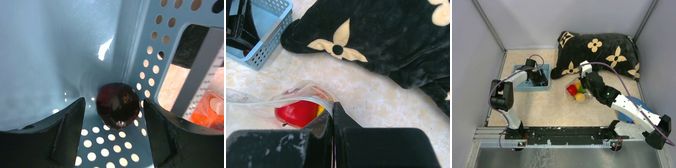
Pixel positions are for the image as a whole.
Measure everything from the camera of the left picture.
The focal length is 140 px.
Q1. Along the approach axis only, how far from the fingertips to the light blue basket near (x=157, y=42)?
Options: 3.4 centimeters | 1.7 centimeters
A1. 3.4 centimeters

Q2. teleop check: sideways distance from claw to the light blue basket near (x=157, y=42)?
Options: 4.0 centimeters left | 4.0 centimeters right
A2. 4.0 centimeters right

